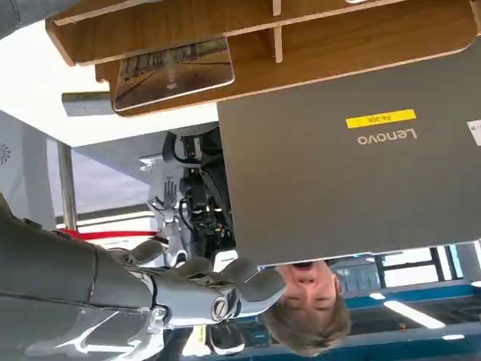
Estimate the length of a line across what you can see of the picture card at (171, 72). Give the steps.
Actual size ≈ 5.4 cm
Endpoints: (115, 86), (231, 58)
Size in pixels = √((231 − 115)² + (86 − 58)²) = 119 px
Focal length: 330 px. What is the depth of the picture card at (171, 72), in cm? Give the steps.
Depth = focal length × actual size / size in pixels = 330 × 5.4 / 119 = 15.0 cm
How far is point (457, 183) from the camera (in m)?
0.32
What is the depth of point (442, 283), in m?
5.00
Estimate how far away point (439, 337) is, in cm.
350.3
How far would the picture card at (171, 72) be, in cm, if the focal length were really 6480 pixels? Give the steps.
Depth = focal length × actual size / size in pixels = 6480 × 5.4 / 119 = 294.1 cm
